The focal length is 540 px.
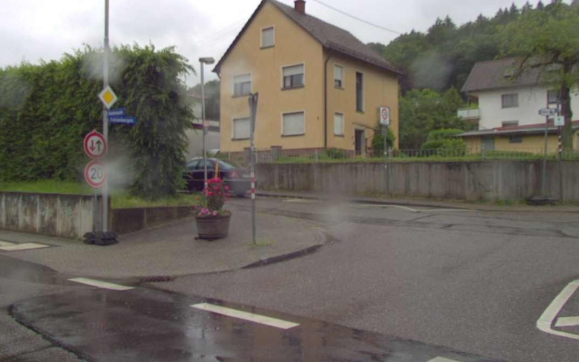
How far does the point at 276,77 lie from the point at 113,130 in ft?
61.0

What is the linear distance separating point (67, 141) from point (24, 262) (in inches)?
289

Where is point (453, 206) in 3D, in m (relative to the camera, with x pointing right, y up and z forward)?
(5.03, -0.74, 17.12)

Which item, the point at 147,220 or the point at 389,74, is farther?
the point at 389,74

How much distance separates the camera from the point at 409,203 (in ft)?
58.0

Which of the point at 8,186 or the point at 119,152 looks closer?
the point at 119,152

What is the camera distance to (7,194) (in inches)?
566

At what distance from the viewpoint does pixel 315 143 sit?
1208 inches

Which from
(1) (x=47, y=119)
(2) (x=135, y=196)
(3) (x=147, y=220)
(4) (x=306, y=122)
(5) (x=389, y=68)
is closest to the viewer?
(3) (x=147, y=220)

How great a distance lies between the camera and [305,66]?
3108 centimetres

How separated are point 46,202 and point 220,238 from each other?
4993 mm

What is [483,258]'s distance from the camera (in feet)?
29.5

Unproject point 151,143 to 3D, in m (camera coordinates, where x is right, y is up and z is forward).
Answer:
(-3.60, 0.95, 13.75)

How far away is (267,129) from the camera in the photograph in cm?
3283

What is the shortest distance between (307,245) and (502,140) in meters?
37.0

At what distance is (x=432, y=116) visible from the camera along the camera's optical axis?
78019 mm

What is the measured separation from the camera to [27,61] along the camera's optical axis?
18345 mm

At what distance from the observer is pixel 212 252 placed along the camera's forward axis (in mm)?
10189

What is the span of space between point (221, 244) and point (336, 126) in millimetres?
21778

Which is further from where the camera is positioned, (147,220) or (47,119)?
(47,119)

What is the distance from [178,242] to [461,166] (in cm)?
1055

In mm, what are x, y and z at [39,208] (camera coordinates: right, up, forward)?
(-6461, -701, 13405)

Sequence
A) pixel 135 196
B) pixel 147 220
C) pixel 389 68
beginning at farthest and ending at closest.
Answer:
1. pixel 389 68
2. pixel 135 196
3. pixel 147 220
